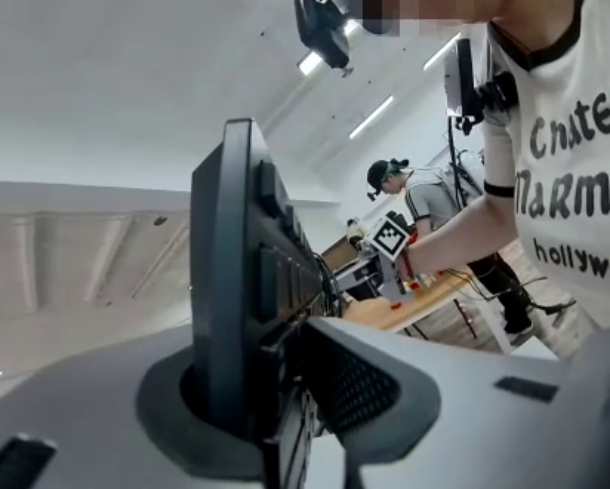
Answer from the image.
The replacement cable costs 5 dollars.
Q: Checking: how far is the spot at x=370, y=243 from my camera right now?
A: 43.6 centimeters
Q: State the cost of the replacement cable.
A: 5 dollars
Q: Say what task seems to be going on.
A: A gripper seems to be holding or handling a black keyboard.
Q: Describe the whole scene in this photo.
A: A tilted close-up shows a black keyboard-like object standing on edge between the dark jaws of a gripper. On the right is a person in a white shirt with black lettering, and behind them another person in a dark cap leans over near a wooden table. The room has pale walls and bright strip lights on the ceiling.
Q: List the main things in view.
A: Black keyboard, gripper jaws, two people, black-and-white square marker, wooden table, ceiling lights
Q: Need depth of the keyboard at pixel x=231, y=280 from the camera.
A: 5.8 centimeters
